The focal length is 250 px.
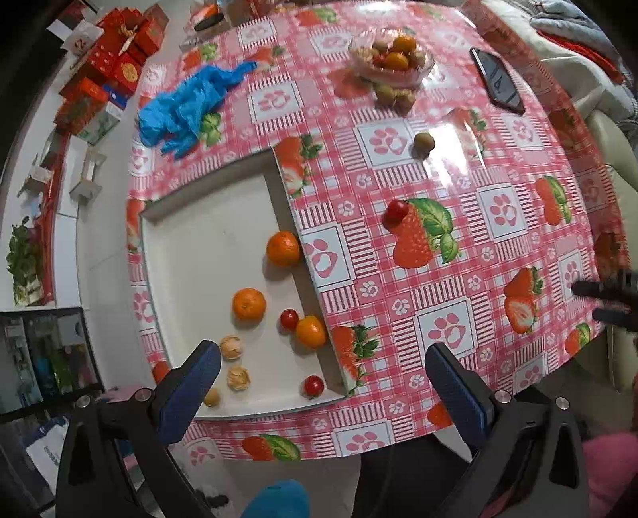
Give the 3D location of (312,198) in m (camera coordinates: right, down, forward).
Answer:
(-0.011, -0.086, 0.279)

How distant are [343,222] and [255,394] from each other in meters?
0.235

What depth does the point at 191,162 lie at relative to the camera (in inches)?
11.77

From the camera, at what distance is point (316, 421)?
266mm

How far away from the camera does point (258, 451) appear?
0.268 m

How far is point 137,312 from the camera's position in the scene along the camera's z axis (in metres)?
0.258

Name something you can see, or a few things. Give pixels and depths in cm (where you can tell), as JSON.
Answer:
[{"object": "loose cherry tomato", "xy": [396, 211], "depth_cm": 25.2}, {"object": "blue glove", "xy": [188, 108], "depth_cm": 27.1}, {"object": "brownish-green fruit", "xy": [424, 142], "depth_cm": 24.8}, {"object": "white tray", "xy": [199, 247], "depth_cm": 28.6}, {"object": "strawberry-print tablecloth", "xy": [439, 279], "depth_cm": 25.9}, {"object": "light sofa", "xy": [610, 140]}]

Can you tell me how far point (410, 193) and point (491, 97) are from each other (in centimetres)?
26.3

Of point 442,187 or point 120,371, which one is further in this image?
point 120,371

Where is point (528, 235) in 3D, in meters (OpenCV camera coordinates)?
(0.282, -0.050, 0.246)

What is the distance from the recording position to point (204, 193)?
0.287 m

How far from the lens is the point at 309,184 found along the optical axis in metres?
0.280

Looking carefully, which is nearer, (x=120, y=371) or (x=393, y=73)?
(x=393, y=73)

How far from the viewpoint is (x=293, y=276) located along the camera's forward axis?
0.273 meters

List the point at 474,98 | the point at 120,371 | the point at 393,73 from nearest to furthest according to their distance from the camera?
the point at 393,73, the point at 474,98, the point at 120,371

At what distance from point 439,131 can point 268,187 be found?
0.788 feet

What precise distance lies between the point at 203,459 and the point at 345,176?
0.452m

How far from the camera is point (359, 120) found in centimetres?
27.7
